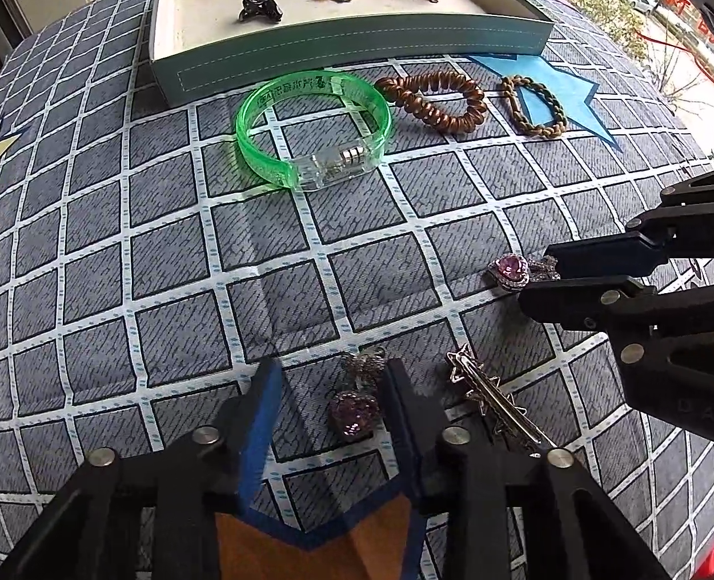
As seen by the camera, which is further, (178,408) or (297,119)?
(297,119)

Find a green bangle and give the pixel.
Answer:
(313, 128)

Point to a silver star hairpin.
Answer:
[488,396]

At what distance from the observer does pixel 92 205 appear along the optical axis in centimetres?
14.3

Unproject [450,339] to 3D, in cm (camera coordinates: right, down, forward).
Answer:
(3.7, 2.0, 13.5)

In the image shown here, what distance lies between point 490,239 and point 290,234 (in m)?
0.088

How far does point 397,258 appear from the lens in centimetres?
14.3

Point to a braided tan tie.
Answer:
[533, 108]

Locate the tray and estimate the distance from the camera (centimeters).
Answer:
(356, 56), 18.3 centimeters

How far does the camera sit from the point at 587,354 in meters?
0.137

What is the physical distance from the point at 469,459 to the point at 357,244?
0.097 meters

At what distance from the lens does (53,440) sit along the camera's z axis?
0.103 m

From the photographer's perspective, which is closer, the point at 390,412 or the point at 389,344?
the point at 390,412

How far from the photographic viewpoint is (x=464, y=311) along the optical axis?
0.140 metres

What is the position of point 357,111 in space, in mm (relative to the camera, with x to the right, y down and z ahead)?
(1, -95, 172)

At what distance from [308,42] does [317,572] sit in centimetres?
25.3

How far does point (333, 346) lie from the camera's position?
130mm

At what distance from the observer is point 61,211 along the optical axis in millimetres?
140

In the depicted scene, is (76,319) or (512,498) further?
(76,319)

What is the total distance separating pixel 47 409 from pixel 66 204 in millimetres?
110

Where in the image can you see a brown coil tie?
(433, 102)

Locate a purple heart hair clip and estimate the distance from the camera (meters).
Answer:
(355,405), 0.124 meters

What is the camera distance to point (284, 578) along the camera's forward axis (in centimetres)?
9.9
